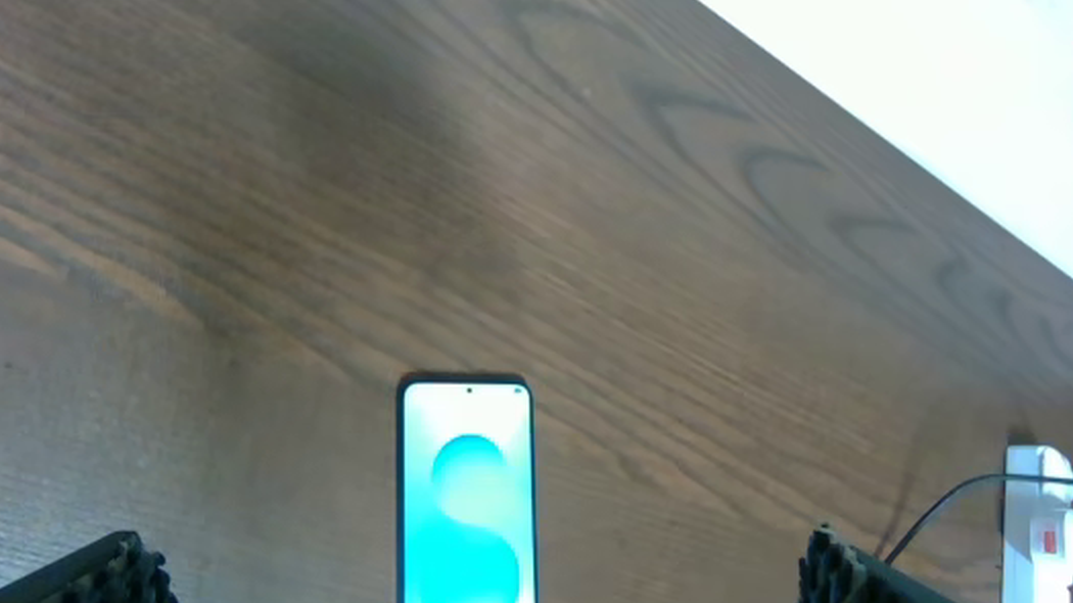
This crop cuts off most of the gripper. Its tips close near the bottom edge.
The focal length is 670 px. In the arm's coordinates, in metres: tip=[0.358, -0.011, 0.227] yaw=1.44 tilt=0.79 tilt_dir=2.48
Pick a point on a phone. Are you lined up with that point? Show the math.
Phone: pixel (467, 465)
Going straight down, the gripper lands at: (247, 507)
Error right in the picture ≈ 0.105 m
Error up in the picture ≈ 0.022 m
Picture right, in the arm's axes = (cos(yaw), sin(yaw)) = (cos(1.44), sin(1.44)) = (0.130, 0.991)
Picture up, in the arm's axes = (-sin(yaw), cos(yaw)) = (-0.991, 0.130)
Move = error right × picture right + error up × picture up = 0.105 × (0.130, 0.991) + 0.022 × (-0.991, 0.130) = (-0.008, 0.107) m
Target = tip + move = (0.358, -0.011) + (-0.008, 0.107) = (0.350, 0.096) m
Distance to move = √((-0.008)² + 0.107²) = 0.107 m
Lined up (within 0.02 m)? 0.107 ≥ 0.02, so no
